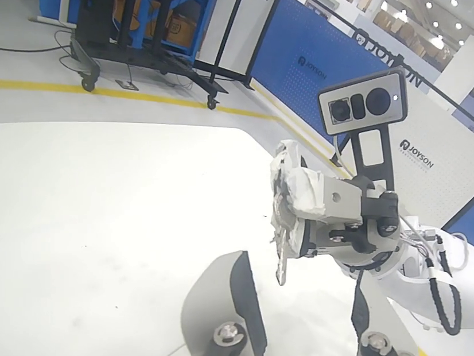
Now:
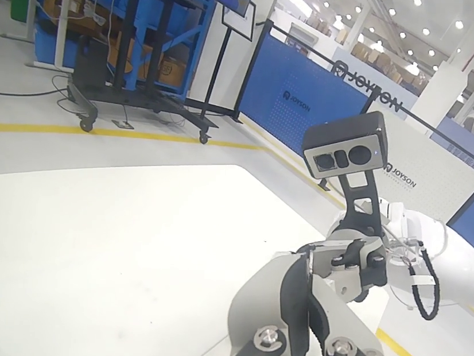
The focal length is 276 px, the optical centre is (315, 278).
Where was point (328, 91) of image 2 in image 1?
[347, 58]
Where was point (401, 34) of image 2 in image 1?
[428, 4]
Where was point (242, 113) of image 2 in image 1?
[254, 79]
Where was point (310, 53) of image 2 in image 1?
[330, 16]
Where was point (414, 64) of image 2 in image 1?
[439, 37]
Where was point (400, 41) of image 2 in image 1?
[426, 11]
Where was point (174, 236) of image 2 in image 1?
[159, 202]
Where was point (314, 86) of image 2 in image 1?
[331, 53]
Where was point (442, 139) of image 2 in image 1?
[465, 117]
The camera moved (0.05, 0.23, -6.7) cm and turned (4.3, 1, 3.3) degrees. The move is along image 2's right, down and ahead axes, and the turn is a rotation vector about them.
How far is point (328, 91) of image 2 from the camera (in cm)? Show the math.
In image 1: (347, 58)
Lens distortion: too large to triangulate
Estimated depth ≈ 296.7 cm
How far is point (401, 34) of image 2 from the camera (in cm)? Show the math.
In image 1: (428, 4)
Lens distortion: too large to triangulate
Estimated depth ≈ 500.5 cm
